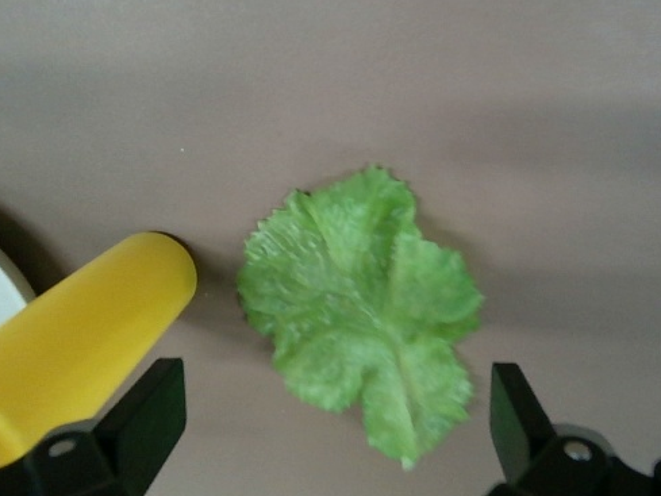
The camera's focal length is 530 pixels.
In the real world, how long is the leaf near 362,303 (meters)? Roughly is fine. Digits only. 0.15
